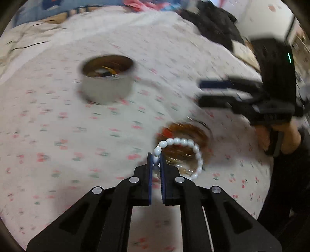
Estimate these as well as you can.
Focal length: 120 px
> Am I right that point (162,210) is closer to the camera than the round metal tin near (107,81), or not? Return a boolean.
True
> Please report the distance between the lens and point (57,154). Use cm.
Maybe 11.3 cm.
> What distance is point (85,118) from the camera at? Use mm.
It's roughly 150 mm from the lens.
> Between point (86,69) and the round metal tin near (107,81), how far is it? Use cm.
They're about 7.4 cm apart.
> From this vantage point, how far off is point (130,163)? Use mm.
Roughly 137 mm from the viewpoint.
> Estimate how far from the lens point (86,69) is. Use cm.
Maybe 17.2 cm.
